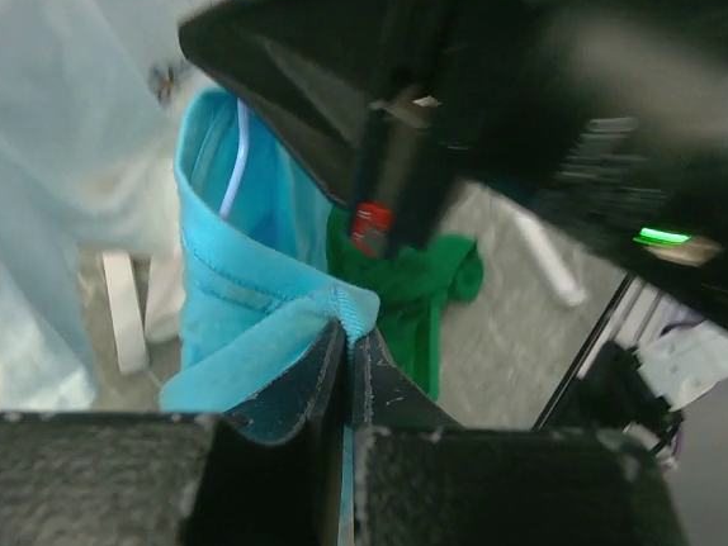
1. From where this photo was taken, how far away is the spot at pixel (62, 374)?
About 12.0 in
2. From where this photo was taken, how far away is the spot at pixel (542, 414)?
About 24.0 in
3. From where this photo was taken, how far away is the spot at pixel (29, 475)?
About 1.3 in
4. From where this photo was taken, how far away is the spot at pixel (656, 241)?
About 3.7 in
